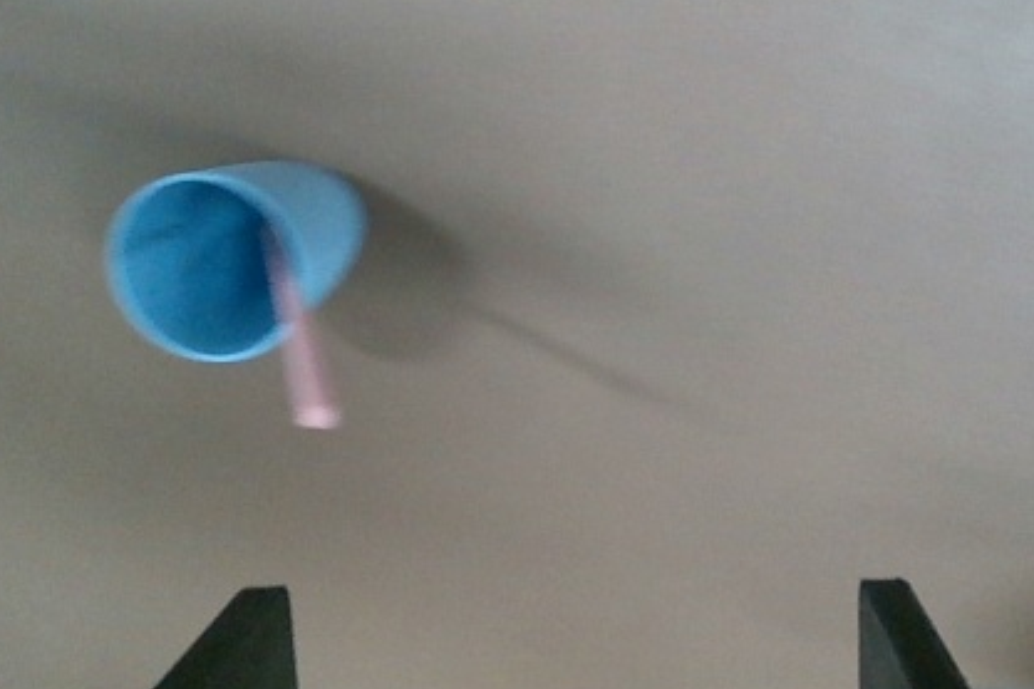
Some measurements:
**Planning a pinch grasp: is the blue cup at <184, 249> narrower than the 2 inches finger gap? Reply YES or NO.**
NO.

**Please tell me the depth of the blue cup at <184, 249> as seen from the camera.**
16.3 inches.

